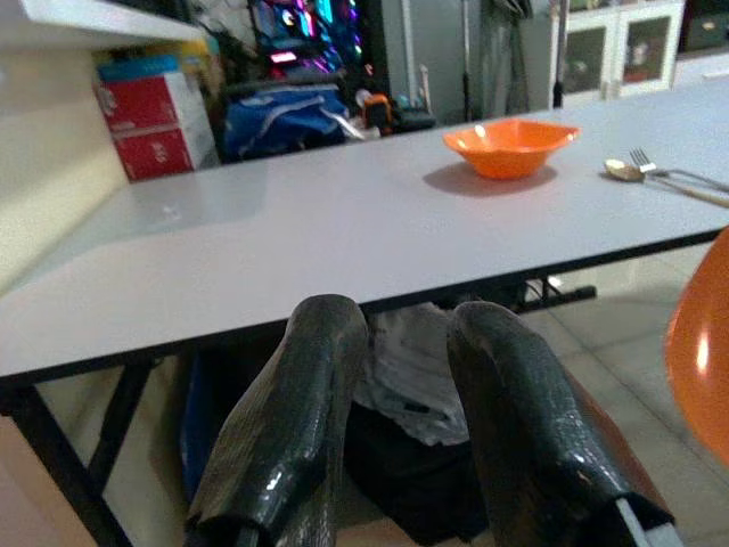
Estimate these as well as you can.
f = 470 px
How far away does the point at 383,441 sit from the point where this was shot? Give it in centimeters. It's 95.0 centimeters away.
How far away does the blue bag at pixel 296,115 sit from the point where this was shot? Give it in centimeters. It's 102.5 centimeters away.
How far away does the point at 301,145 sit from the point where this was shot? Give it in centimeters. It's 107.6 centimeters away.
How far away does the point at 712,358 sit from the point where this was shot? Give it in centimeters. It's 26.9 centimeters away.
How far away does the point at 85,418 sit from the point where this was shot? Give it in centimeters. It's 67.5 centimeters away.
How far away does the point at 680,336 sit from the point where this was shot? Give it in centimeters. It's 28.0 centimeters away.
